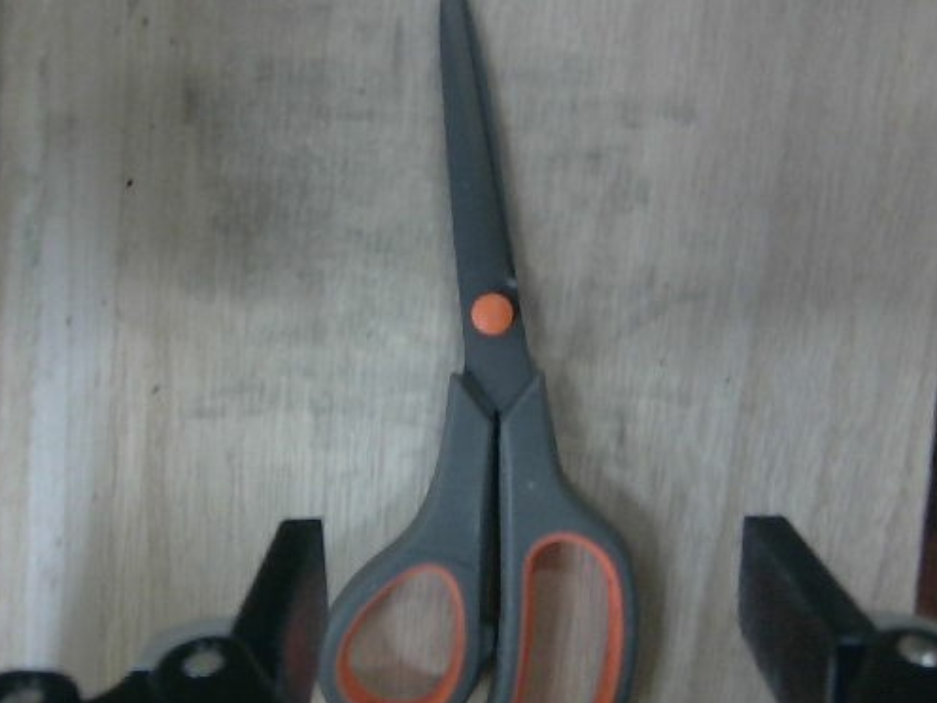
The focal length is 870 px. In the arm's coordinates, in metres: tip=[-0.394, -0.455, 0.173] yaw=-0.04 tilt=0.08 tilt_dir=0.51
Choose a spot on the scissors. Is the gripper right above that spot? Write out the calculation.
Scissors: at (494, 395)
Where the gripper would land: (505, 543)
Offset right in the image ≈ -0.002 m
Offset up in the image ≈ 0.033 m
Image right, in the arm's axes = (cos(yaw), sin(yaw)) = (cos(-0.04), sin(-0.04)) = (0.999, -0.040)
Image up, in the arm's axes = (-sin(yaw), cos(yaw)) = (0.040, 0.999)
Move = offset right × image right + offset up × image up = -0.002 × (0.999, -0.040) + 0.033 × (0.040, 0.999) = (-0.001, 0.033) m
Goal = tip + move = (-0.394, -0.455) + (-0.001, 0.033) = (-0.395, -0.422) m
Distance to move = √((-0.001)² + 0.033²) = 0.033 m
Lined up (within 0.02 m)? 0.033 ≥ 0.02, so no
